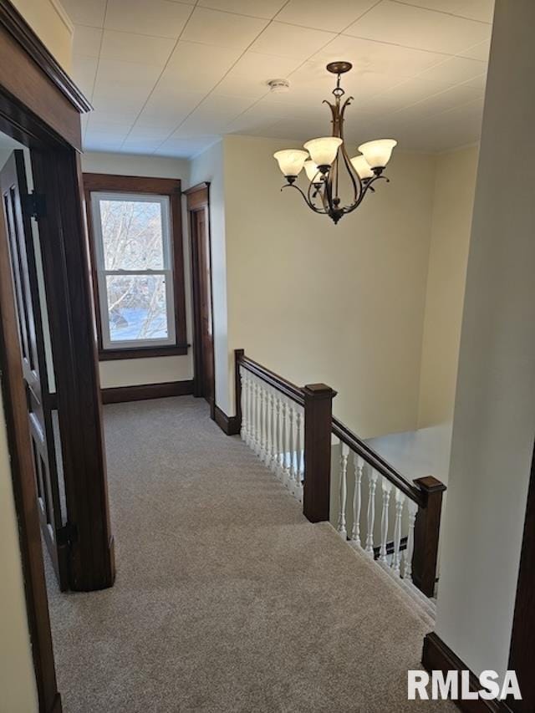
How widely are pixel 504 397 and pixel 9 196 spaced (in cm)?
221

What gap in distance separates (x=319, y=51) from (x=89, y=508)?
2.47m

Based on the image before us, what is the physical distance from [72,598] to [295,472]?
1.60 metres

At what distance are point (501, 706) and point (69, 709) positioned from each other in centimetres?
151

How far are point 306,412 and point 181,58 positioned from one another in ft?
6.66

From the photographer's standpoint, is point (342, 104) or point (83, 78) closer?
point (83, 78)

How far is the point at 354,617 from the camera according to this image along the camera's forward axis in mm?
2164

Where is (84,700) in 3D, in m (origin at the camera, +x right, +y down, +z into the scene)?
(-0.69, 1.29, 1.74)

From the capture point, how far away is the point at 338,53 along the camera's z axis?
2.28 metres

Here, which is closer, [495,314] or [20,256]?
[495,314]

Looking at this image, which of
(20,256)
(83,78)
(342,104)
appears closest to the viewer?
(20,256)

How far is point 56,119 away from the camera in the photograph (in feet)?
5.39

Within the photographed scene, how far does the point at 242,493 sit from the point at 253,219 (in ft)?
7.59

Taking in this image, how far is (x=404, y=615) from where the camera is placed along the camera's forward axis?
2184mm

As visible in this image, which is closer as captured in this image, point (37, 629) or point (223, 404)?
point (37, 629)

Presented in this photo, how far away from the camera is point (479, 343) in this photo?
1537 mm

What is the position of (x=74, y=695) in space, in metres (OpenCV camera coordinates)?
(-0.73, 1.29, 1.76)

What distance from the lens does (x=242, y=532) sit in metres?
2.82

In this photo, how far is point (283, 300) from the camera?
4324mm

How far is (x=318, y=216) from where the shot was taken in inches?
170

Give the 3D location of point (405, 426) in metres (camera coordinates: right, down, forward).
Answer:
(1.57, 0.80, 5.27)

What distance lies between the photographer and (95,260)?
4.75m

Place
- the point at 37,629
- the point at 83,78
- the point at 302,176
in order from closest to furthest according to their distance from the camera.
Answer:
the point at 37,629 → the point at 83,78 → the point at 302,176
